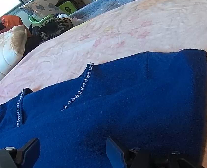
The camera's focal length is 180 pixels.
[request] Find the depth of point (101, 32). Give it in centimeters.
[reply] Approximately 39.6 centimeters.
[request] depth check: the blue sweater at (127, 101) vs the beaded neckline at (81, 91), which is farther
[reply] It would be the beaded neckline.
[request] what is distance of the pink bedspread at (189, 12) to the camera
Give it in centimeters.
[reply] Around 25.5 centimeters.
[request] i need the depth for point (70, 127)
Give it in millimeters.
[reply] Maybe 186 millimeters.
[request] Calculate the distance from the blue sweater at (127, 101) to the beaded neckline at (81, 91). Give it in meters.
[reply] ~0.085 meters
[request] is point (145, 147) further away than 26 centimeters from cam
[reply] No
